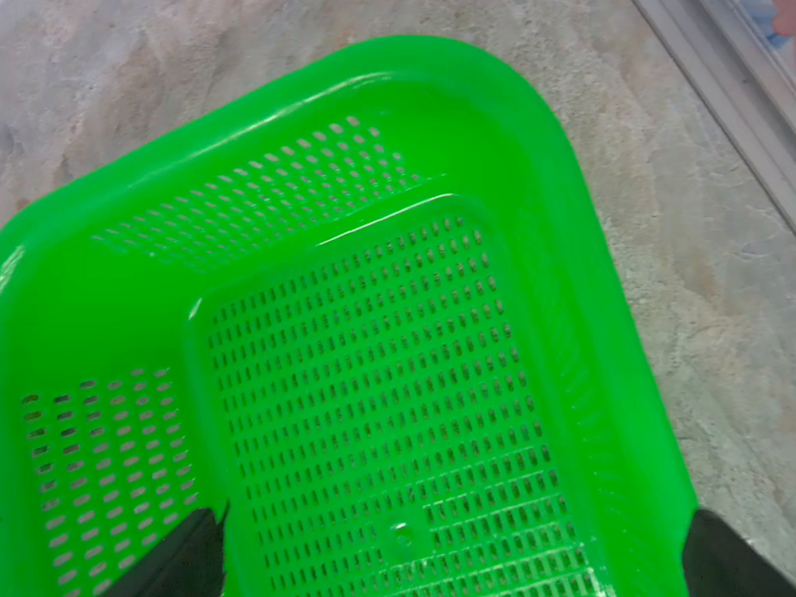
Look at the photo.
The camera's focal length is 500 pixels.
so is the basket at x=306, y=322 left of the tool tip or what
A. No
B. Yes
Answer:
B.
In the direction the fingers point, how far is the basket at x=306, y=322 ahead of the jaws?
A. 35 cm
B. 17 cm
C. 73 cm
D. 8 cm
Answer:
B.
